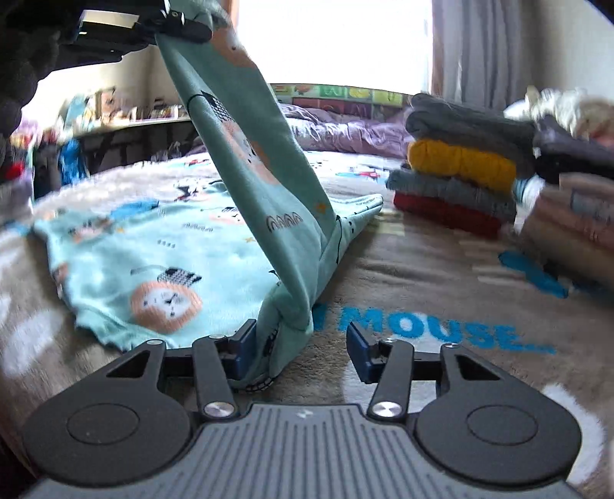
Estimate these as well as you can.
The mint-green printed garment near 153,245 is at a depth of 272 mm.
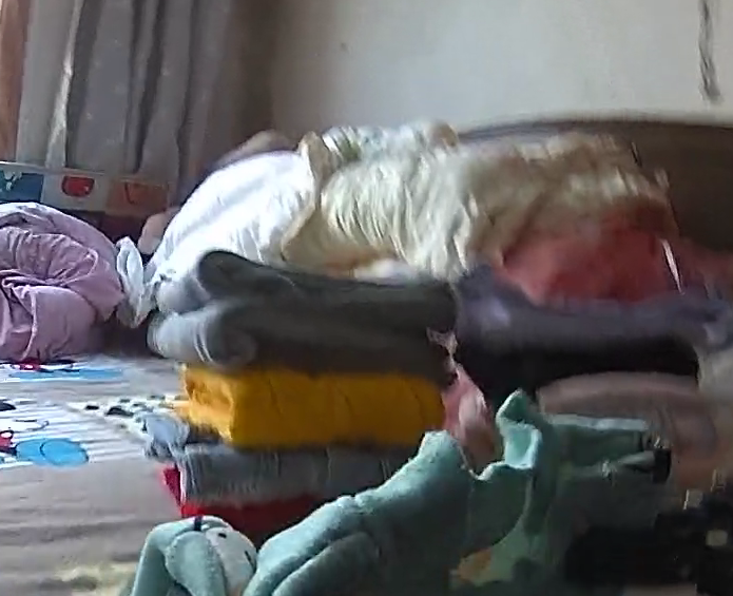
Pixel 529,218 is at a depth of 992 mm.
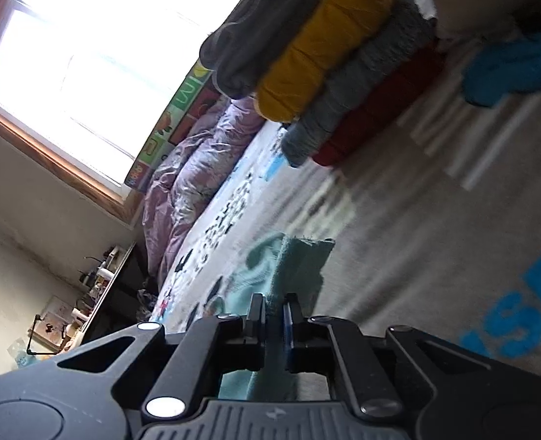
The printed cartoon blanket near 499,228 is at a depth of 157 mm.
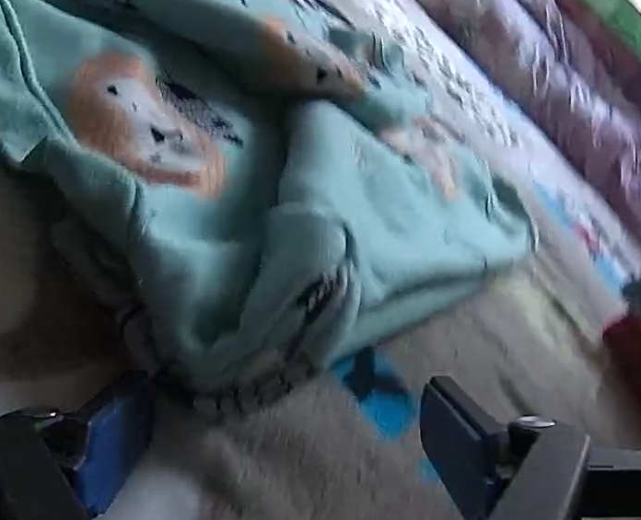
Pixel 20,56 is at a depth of 179 mm.
